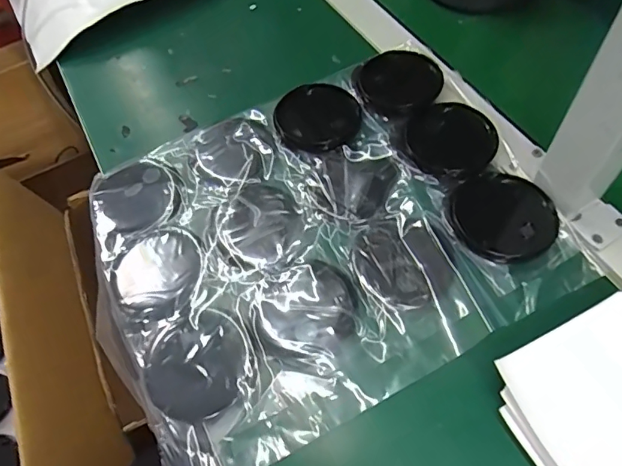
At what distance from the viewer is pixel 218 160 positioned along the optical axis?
0.422 m

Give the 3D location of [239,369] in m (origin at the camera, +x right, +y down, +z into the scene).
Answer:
(-0.048, 0.091, 0.320)

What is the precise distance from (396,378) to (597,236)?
188mm

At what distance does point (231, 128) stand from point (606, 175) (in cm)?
30.4

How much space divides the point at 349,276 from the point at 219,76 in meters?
0.273

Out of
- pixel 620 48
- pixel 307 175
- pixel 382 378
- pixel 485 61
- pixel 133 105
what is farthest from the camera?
pixel 485 61

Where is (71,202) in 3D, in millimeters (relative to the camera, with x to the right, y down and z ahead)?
(-362, -46, 722)

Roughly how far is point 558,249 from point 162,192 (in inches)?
12.41

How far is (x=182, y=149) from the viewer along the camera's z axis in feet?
1.411

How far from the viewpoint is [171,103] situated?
18.73 inches

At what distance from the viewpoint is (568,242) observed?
352 millimetres

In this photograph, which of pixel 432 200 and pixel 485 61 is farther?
pixel 485 61

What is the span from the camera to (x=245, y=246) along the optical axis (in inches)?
14.60

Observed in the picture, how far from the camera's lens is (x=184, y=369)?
12.84 inches

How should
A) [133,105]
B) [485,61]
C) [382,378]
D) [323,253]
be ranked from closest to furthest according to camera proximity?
[382,378] → [323,253] → [133,105] → [485,61]

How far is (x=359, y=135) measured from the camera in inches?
16.54

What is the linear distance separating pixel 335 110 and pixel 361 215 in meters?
0.115

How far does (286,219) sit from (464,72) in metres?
0.383

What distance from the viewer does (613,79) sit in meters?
0.279

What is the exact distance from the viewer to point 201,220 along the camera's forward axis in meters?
0.387

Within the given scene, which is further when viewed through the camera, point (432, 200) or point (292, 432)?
point (432, 200)

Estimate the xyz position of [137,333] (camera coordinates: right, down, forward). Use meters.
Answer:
(-0.124, 0.072, 0.342)

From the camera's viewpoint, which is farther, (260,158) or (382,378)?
(260,158)
